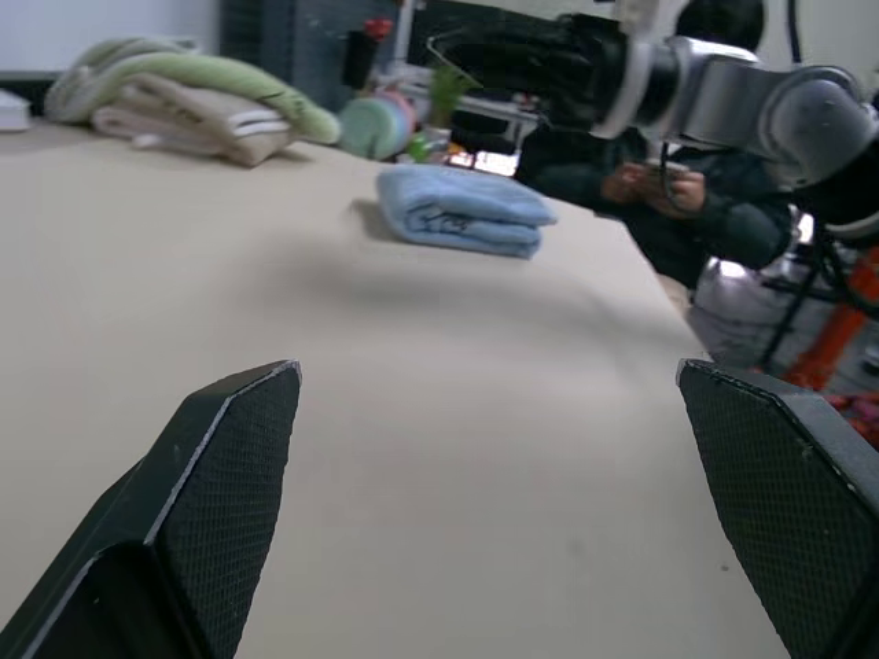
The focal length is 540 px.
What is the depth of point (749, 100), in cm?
30.8
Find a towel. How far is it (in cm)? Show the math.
Position in the image: (444, 206)
Endpoints: (379, 197), (553, 222)
Span in pixels = √((553 − 379)² + (222 − 197)²) = 176 px
Real span ≈ 15.6 cm
Distance from the camera = focal length × real span ÷ span in pixels = 540 × 15.6 ÷ 176 = 47.9 cm
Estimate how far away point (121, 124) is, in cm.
57.0
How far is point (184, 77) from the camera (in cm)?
57.2
